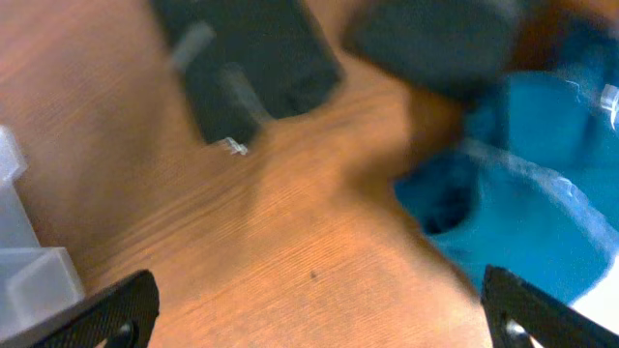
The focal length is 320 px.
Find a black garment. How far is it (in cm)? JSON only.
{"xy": [263, 73], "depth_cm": 24.8}
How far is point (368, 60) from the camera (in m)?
0.284
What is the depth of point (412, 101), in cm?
27.3
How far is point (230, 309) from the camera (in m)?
0.290
